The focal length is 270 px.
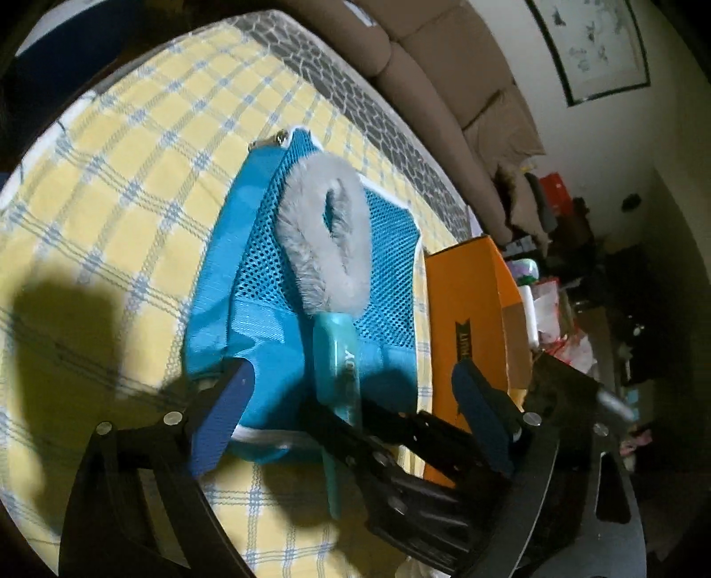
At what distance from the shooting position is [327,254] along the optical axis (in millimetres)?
169

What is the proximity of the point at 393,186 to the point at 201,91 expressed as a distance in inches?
9.62

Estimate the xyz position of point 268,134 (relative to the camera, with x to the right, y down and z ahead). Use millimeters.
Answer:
(-68, -122, 188)

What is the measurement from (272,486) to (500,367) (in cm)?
21.3

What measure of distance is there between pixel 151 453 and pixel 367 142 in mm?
356

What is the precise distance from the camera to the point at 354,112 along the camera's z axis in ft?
1.04

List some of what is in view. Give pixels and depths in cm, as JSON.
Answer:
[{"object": "pouch", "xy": [262, 284], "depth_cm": 14.5}, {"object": "brush", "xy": [333, 266], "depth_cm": 17.1}]

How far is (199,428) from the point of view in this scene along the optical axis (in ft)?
0.20

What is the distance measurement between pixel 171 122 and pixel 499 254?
372 mm

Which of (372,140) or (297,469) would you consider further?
(372,140)

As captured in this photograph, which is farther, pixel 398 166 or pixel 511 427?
pixel 398 166

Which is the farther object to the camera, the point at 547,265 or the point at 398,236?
the point at 547,265

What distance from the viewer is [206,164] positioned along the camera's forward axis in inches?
5.57

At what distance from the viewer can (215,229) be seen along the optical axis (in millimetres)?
140

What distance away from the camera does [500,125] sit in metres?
1.24

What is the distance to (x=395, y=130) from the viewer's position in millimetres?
411

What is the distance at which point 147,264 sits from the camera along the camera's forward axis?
0.349 ft

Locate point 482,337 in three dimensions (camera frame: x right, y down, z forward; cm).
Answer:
(12.9, 5.0, 24.9)
